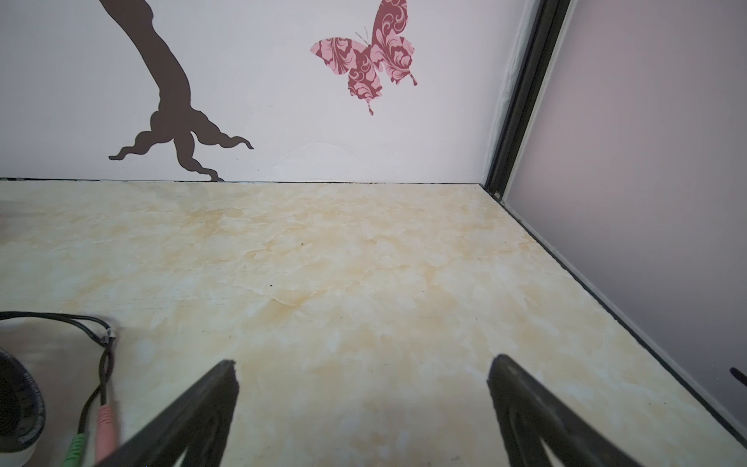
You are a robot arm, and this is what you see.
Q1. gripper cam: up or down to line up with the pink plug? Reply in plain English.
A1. To face the pink plug head-on, the arm should shift in its camera frame down.

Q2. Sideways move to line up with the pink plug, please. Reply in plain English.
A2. The off-center distance of the pink plug from the gripper centerline is 159 mm left.

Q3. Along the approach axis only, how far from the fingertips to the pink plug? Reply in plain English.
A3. The fingertips would draw level with the pink plug after a forward move of 31 mm.

